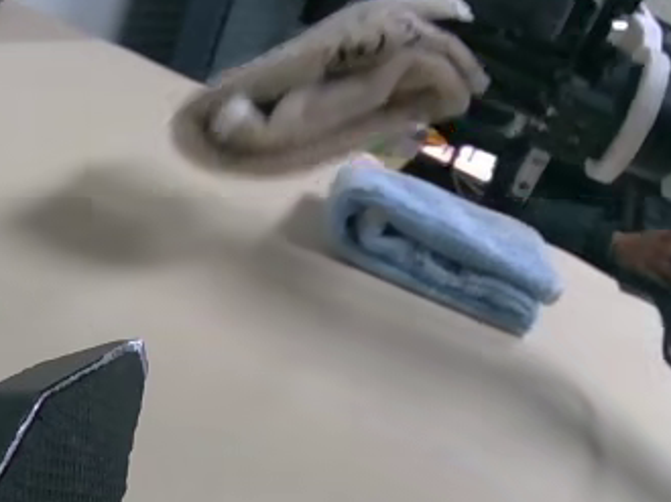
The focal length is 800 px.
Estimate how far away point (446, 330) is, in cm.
46.8
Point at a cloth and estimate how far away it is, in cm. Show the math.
Pixel: (377, 72)
Edges: (178, 146), (460, 40)
Apparent span = √((460 − 178)² + (146 − 40)²) = 301 px
Real span ≈ 13.5 cm
Depth = focal length × real span ÷ apparent span = 800 × 13.5 ÷ 301 = 35.9 cm
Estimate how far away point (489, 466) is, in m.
0.340
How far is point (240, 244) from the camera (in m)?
0.456
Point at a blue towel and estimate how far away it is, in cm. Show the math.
Pixel: (462, 255)
Edges: (329, 198), (558, 295)
Apparent span = √((558 − 329)² + (295 − 198)²) = 249 px
Real span ≈ 15.7 cm
Depth = focal length × real span ÷ apparent span = 800 × 15.7 ÷ 249 = 50.4 cm
